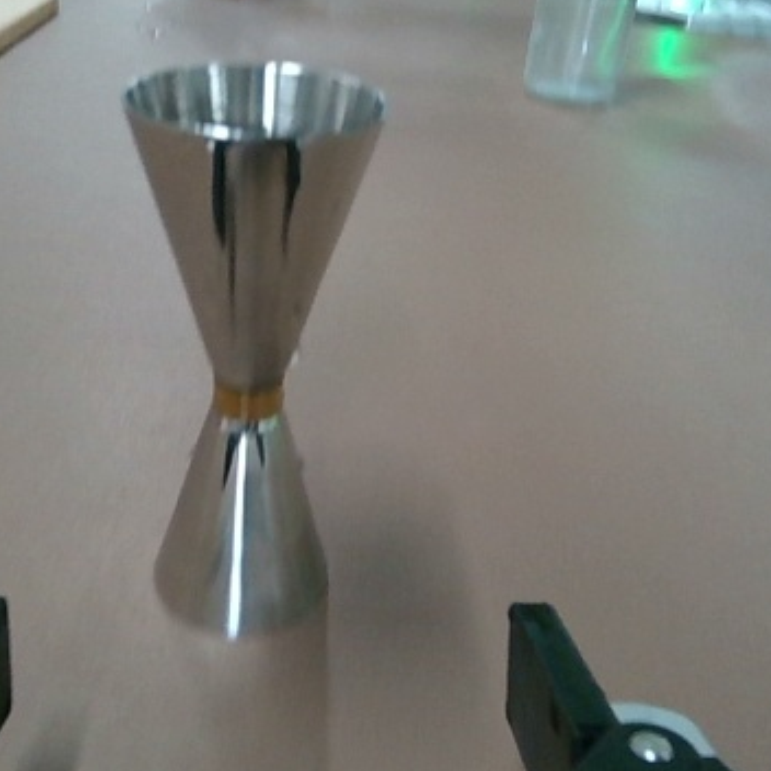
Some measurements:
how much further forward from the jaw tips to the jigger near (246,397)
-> 0.4 inches
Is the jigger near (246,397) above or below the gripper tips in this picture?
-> above
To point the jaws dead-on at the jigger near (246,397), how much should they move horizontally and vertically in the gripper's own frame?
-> 0.2 inches left, then 1.6 inches up
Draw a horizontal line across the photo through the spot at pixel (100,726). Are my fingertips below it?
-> no
